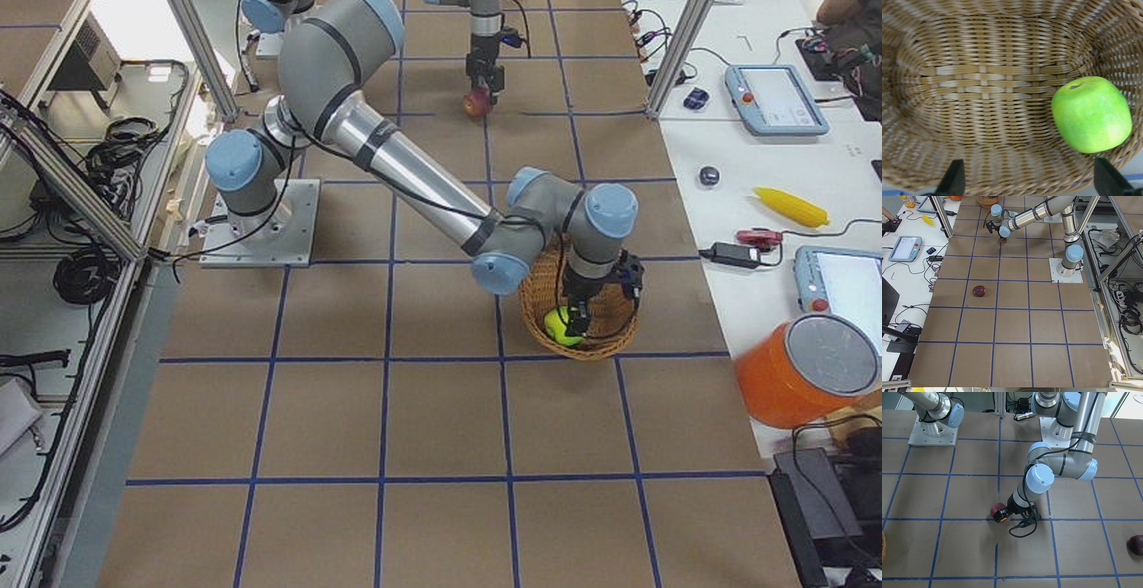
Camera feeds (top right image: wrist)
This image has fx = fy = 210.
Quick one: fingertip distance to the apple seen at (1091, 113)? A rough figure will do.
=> 9 cm
